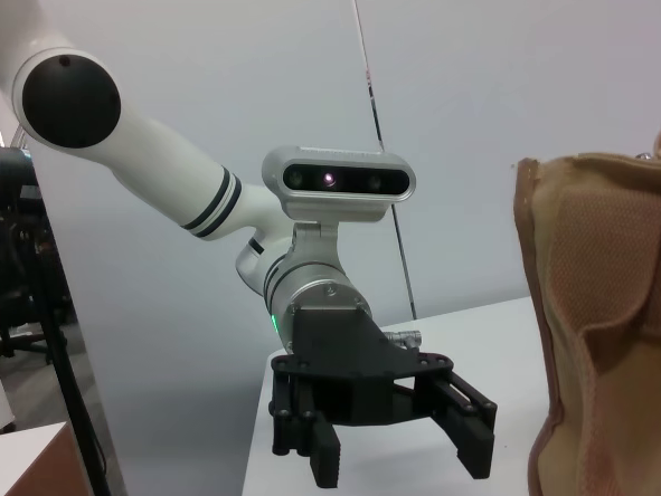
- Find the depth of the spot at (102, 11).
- 81.5 cm
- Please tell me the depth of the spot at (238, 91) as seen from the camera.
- 83.1 cm
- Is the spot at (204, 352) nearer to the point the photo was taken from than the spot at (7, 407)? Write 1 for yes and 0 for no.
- 1
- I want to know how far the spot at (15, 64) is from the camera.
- 42.2 cm
